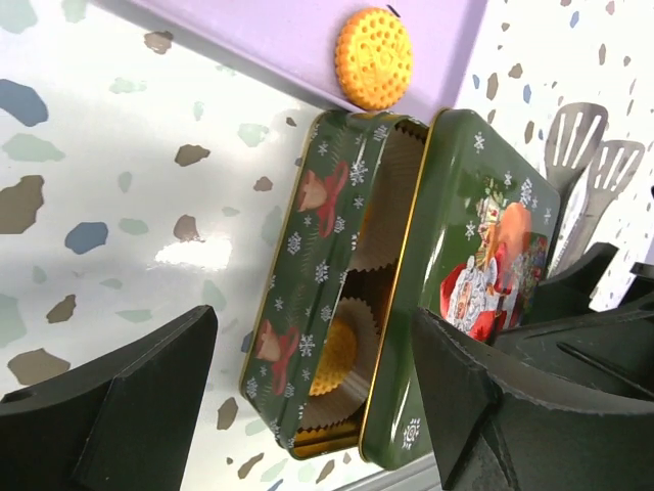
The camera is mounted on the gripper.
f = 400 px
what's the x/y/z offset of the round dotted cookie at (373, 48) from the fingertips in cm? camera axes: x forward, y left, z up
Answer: 5.0, -2.8, 12.5
